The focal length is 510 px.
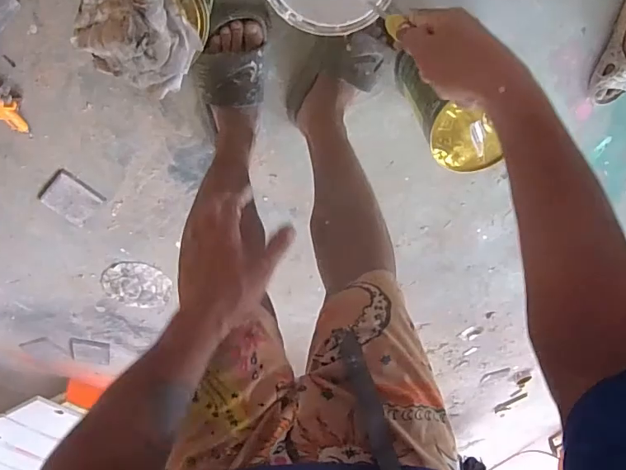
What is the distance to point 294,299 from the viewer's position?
4.122 ft

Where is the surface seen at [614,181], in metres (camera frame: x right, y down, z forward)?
(0.819, -0.103, 1.201)

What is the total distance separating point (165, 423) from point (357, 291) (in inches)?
11.28

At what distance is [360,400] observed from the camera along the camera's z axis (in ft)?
1.70

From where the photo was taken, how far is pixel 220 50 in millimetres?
750

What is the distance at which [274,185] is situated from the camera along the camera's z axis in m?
1.02

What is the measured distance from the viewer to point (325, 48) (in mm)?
769

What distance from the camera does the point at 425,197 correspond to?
3.669 feet

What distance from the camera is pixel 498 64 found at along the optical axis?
0.34 meters

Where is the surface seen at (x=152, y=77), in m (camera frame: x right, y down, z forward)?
(-0.194, -0.185, 0.568)

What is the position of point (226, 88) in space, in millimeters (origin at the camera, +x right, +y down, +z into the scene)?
(-136, -228, 765)

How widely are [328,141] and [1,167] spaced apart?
26.14 inches

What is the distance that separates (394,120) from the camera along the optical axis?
97.3 centimetres

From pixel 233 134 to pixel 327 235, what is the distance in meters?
0.23

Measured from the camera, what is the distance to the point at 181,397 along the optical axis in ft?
1.36
